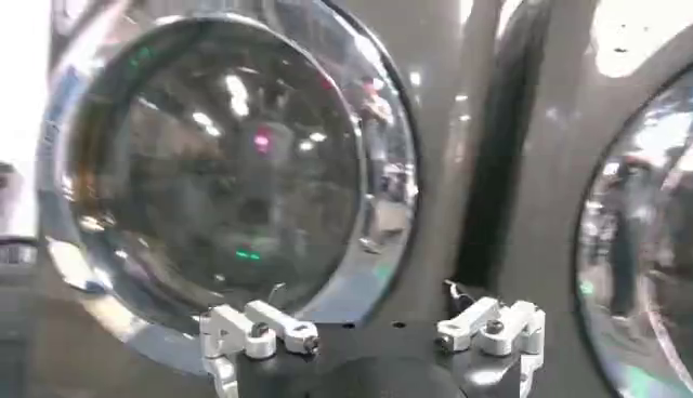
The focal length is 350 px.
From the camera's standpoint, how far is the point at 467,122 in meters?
0.45

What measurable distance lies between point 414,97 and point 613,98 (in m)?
0.24

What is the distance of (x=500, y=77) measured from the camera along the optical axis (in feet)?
1.52

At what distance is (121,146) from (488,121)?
20.94 inches

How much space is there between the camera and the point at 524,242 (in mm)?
470

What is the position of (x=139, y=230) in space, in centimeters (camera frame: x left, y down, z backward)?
(32.5, 4.1, -54.2)

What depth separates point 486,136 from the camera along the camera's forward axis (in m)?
0.48

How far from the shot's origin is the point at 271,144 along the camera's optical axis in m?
0.50

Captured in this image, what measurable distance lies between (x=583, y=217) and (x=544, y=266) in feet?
0.26

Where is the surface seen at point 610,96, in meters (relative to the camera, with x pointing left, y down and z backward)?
(-0.318, -0.131, -0.425)

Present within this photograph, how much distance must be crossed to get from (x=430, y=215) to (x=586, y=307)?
0.24 m

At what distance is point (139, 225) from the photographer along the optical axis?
0.54 metres

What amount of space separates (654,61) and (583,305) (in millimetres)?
307

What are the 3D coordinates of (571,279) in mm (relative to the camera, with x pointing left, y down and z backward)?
(-292, 99, -460)

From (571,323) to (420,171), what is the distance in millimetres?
283

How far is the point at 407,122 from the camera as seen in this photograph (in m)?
0.44

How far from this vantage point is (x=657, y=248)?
42.5cm

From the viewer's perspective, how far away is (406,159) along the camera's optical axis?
1.469ft
